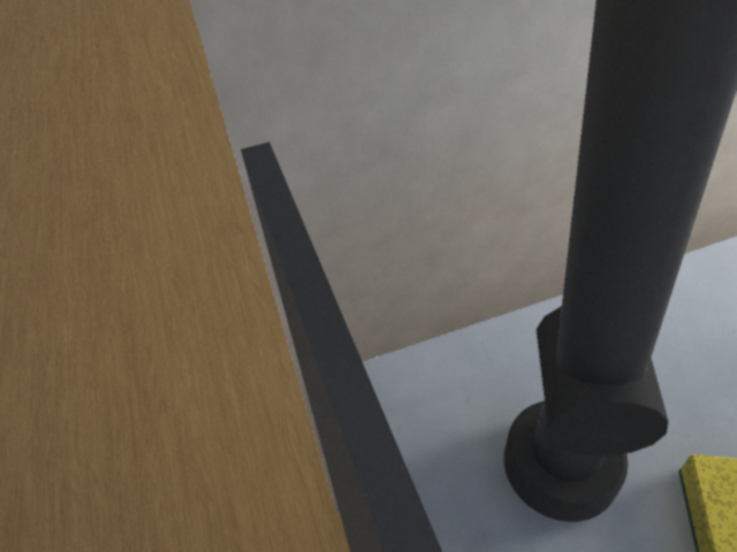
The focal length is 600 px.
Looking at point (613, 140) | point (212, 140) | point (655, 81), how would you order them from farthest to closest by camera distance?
point (212, 140) > point (613, 140) > point (655, 81)

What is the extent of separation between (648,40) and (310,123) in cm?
41.0

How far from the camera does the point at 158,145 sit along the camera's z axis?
88.09 inches

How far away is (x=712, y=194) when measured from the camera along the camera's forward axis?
91.3 centimetres

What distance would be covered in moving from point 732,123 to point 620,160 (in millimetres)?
700

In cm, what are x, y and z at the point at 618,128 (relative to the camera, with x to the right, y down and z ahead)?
(10.0, -5.9, 23.9)

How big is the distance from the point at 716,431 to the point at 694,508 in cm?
9.1

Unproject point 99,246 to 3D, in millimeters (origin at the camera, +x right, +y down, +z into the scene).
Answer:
(-851, -93, 1888)

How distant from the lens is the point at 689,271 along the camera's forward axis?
0.653 metres

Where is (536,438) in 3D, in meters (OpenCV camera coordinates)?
(0.134, 0.131, 0.478)

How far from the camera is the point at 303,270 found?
31.9 centimetres

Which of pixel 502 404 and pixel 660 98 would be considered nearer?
pixel 660 98

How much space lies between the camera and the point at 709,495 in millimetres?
462

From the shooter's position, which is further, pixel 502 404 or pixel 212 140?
pixel 212 140

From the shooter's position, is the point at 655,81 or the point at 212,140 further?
the point at 212,140

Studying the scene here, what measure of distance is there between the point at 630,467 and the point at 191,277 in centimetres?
147.5

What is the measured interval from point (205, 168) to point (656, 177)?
203.2cm

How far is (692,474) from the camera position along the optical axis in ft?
1.568

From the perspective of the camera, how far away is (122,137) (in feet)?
7.508

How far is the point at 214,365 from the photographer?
155.8 cm

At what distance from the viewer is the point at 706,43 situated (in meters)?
0.204

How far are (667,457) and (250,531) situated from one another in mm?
987

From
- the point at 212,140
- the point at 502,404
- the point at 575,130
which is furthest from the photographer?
the point at 212,140
